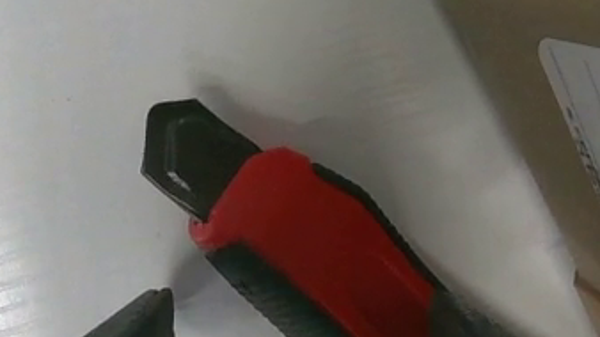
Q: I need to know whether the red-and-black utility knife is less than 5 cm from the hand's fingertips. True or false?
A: true
